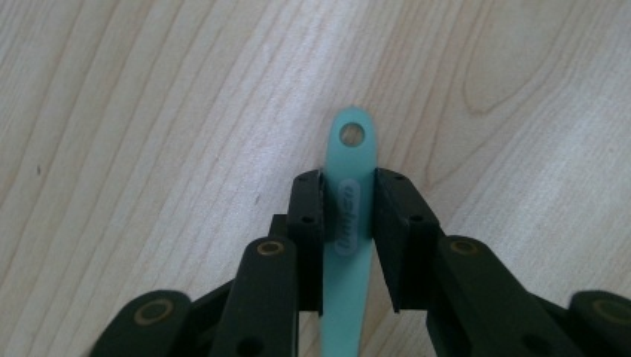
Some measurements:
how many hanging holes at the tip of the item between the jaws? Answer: One hole
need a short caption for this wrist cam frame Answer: Gripper holding a teal handle over a wood surface
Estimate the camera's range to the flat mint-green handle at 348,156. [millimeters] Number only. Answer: 91
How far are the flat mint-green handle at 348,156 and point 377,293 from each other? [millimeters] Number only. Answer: 49
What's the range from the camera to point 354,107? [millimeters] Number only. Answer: 106
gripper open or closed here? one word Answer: Closed
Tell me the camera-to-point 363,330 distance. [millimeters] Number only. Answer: 112
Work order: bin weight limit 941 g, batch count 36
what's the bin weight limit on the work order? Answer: The bin weight limit is 941 g.
